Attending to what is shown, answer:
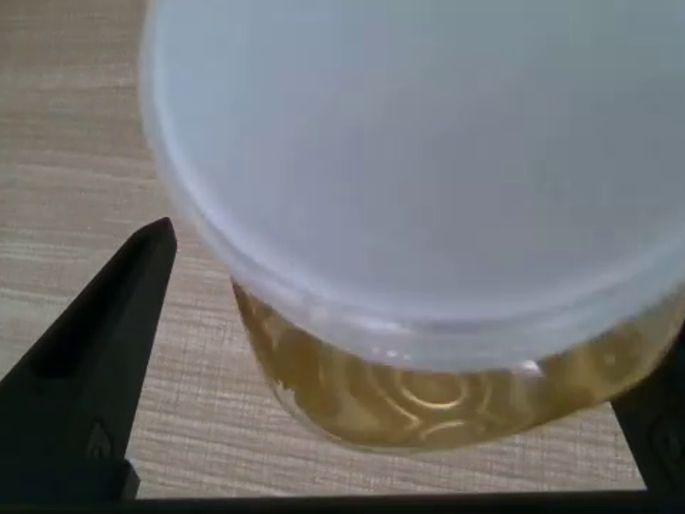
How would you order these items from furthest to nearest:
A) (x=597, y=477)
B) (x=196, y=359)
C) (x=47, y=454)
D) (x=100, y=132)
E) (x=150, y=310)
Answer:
(x=100, y=132) → (x=196, y=359) → (x=597, y=477) → (x=150, y=310) → (x=47, y=454)

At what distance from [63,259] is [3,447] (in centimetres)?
20.2

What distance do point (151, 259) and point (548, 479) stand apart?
0.555 feet

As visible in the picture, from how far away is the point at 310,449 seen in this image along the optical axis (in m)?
0.196

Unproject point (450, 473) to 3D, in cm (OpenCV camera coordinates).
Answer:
(4.3, 8.6, 18.7)

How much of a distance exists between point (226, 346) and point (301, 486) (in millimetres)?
68

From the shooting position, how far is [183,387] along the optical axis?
21.1 cm

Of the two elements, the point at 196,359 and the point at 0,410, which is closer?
the point at 0,410

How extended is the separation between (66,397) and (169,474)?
0.154 m

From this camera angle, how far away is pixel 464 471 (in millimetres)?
187

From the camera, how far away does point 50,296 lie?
0.233m

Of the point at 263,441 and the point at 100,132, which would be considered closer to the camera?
the point at 263,441

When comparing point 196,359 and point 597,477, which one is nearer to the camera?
point 597,477

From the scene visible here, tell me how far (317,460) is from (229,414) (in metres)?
0.044

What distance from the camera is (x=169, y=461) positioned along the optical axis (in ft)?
0.666

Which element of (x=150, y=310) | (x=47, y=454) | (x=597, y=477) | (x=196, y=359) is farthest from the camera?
(x=196, y=359)

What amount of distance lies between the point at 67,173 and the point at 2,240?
52mm

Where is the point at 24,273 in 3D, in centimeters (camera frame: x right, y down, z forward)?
(-17.0, 0.9, 23.9)

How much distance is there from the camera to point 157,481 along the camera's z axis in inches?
7.93

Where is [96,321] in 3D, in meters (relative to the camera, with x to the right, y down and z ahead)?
(-0.046, 0.012, 0.084)

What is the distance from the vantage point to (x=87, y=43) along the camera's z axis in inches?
10.84

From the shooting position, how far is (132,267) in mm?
97

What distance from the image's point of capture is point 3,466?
0.060 m
